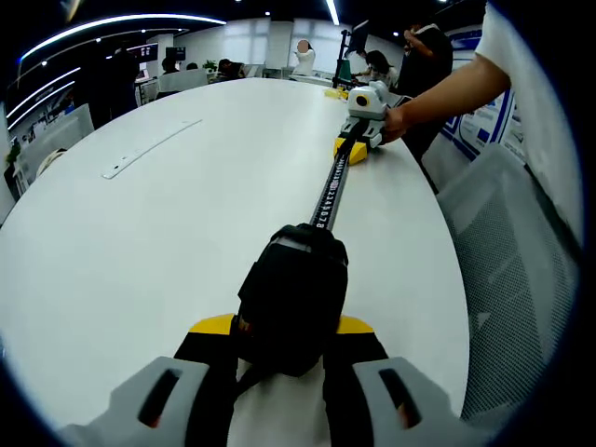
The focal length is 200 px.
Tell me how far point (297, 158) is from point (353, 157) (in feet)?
0.319

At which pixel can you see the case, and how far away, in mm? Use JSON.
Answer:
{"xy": [293, 308], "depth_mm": 73}

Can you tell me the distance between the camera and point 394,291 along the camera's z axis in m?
0.167

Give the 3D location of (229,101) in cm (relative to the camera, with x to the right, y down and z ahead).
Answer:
(-22.1, -45.9, 58.5)

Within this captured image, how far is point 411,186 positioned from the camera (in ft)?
1.047

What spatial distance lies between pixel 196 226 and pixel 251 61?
6263 mm

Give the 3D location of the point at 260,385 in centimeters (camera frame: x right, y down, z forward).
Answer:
(-2.1, 10.9, 10.3)

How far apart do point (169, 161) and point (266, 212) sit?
0.208 m

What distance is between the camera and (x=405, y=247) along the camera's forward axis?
0.209 meters

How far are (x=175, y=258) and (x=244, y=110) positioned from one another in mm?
513

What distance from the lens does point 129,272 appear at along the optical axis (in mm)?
140

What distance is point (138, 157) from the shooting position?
0.913ft

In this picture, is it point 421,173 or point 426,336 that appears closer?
point 426,336

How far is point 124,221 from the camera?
0.178m

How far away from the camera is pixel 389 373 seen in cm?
5.2

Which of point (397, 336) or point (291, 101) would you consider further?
point (291, 101)

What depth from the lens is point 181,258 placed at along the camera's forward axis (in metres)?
0.162

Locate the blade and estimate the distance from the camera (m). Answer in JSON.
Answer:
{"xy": [331, 191], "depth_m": 0.247}

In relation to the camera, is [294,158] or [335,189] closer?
[335,189]
